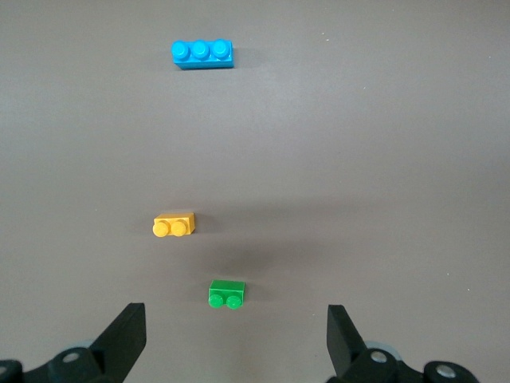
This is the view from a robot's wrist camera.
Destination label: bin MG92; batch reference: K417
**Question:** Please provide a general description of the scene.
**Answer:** Three toy building bricks, one blue, one yellow and one green, rest on a plain grey surface. The blue brick is near the top of the view, while the yellow and green ones are lower down. Two black gripper fingers are visible at the bottom corners.

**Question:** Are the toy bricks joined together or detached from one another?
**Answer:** The toy bricks are detached from one another.

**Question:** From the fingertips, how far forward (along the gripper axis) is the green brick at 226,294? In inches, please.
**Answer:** 15

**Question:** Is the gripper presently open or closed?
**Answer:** The gripper is open.

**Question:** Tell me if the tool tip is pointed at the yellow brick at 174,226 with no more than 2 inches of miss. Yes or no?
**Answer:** No.

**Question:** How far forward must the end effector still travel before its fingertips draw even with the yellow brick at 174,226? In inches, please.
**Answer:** 14

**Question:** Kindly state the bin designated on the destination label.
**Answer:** The designated bin is MG92.

